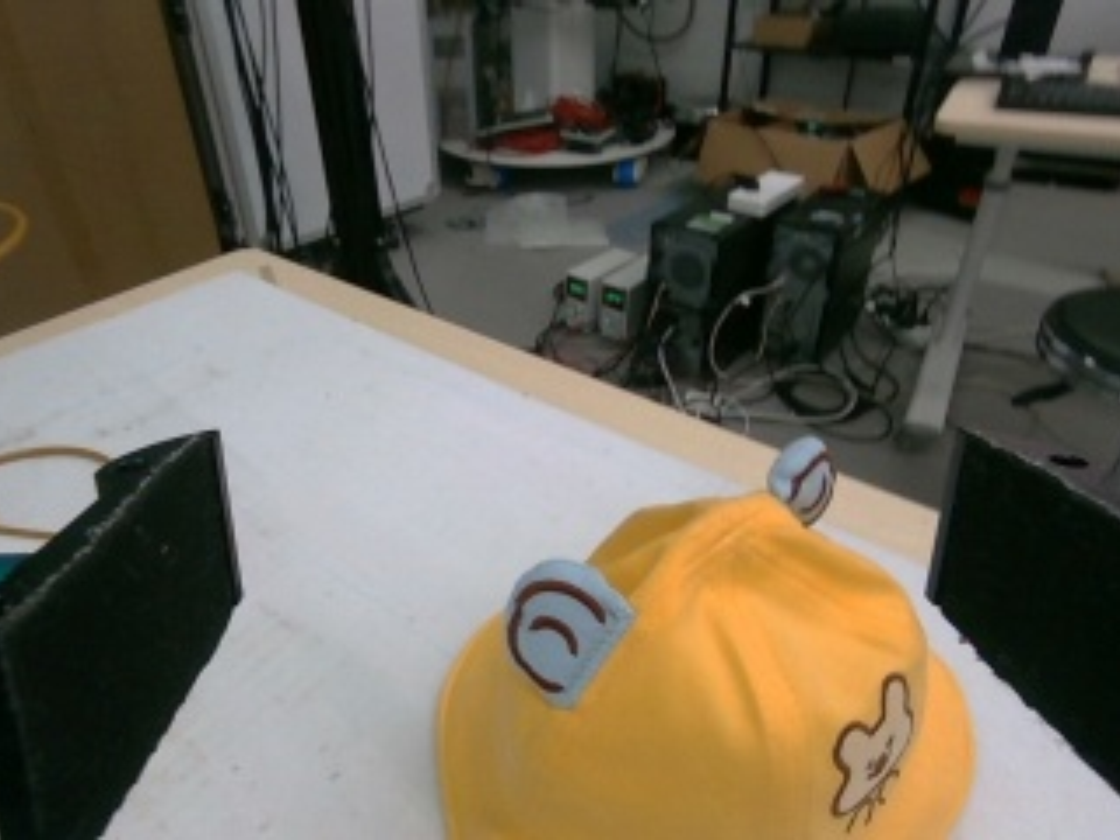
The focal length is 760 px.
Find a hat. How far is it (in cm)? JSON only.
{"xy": [705, 698], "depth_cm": 22.4}
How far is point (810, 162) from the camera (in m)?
2.378
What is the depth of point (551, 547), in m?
0.430
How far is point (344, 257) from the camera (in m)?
1.638
